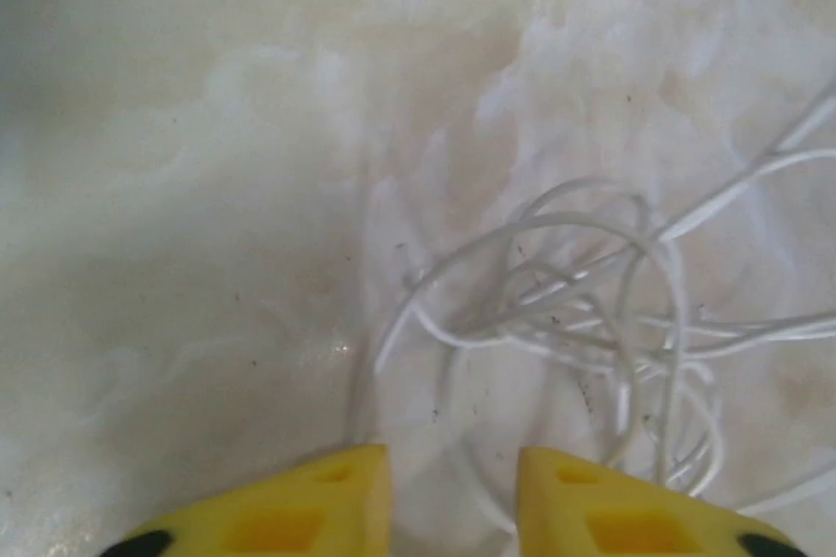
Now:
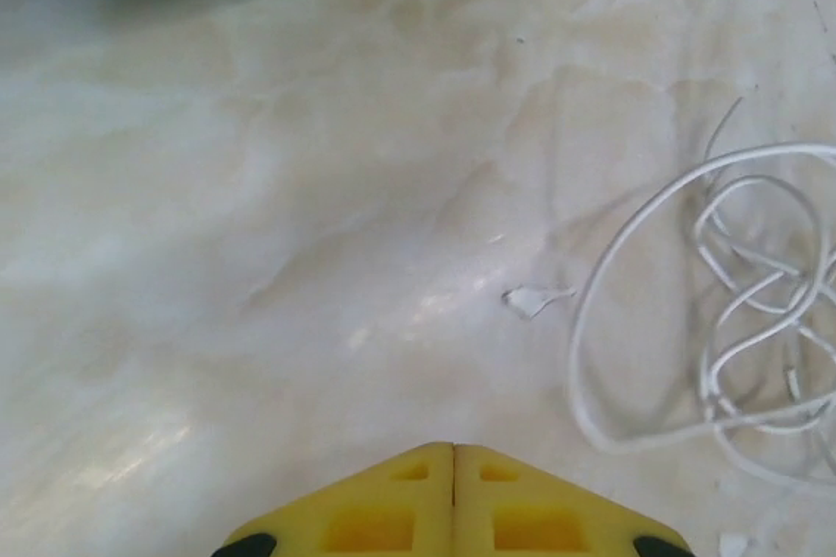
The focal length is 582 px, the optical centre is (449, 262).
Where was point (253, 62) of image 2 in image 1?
out of view
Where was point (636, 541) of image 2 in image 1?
on the gripper
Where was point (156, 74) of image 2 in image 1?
out of view
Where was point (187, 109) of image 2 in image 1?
out of view
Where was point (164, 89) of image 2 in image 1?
out of view
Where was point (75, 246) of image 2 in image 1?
out of view
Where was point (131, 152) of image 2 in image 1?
out of view
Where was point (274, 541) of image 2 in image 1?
on the gripper
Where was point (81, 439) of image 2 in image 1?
out of view
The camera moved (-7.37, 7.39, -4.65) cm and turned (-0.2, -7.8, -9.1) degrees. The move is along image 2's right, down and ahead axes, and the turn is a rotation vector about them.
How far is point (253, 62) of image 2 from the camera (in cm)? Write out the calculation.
In image 1: out of view, so can't triangulate
Depth by eye ≈ 11.3 cm
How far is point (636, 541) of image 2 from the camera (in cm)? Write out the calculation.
In image 1: it moves with the camera, so can't triangulate
Depth by eye ≈ 6.3 cm
